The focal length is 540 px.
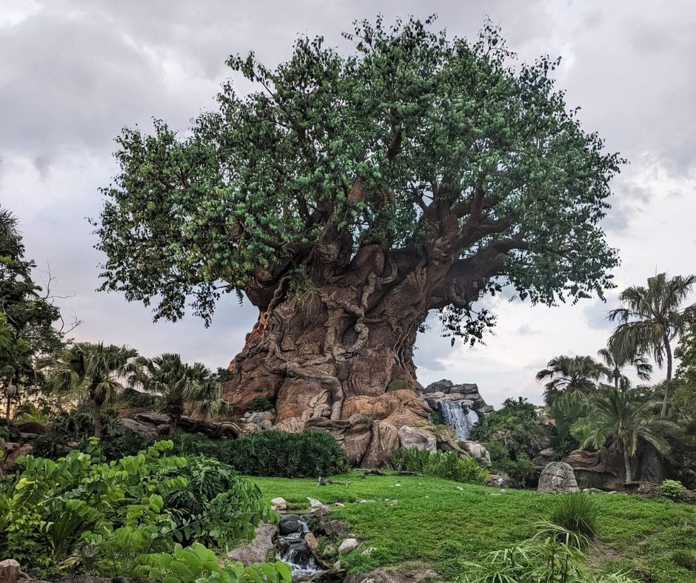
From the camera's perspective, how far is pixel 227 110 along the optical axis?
83.3 feet

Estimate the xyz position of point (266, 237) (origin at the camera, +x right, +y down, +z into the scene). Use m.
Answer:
(-3.00, -1.99, 19.66)

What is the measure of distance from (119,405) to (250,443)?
4388 mm

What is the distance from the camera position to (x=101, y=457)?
579 centimetres

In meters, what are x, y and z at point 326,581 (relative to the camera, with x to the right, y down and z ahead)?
(-0.29, 3.96, 7.30)

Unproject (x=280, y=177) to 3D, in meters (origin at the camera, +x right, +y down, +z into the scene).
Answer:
(-2.75, -4.70, 22.05)

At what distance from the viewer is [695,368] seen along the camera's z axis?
61.5ft

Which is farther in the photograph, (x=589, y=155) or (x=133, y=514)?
(x=589, y=155)

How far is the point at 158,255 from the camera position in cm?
2183

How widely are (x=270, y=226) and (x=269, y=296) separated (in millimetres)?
7028

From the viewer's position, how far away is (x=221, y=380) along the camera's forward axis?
24.9 metres

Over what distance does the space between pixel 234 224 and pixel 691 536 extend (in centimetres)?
1700

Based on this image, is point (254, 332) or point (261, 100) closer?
point (261, 100)

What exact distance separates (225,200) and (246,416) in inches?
349

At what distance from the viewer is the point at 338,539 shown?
27.6 ft

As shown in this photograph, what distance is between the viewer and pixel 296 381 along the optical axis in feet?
75.3

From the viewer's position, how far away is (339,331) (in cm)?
2484

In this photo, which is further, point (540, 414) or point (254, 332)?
point (540, 414)

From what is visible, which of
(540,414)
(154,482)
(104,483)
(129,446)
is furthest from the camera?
(540,414)

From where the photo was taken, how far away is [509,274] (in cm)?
2814

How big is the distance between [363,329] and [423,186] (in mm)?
7374

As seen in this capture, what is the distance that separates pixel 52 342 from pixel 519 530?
1685 centimetres

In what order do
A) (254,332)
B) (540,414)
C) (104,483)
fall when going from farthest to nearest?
(540,414) > (254,332) > (104,483)
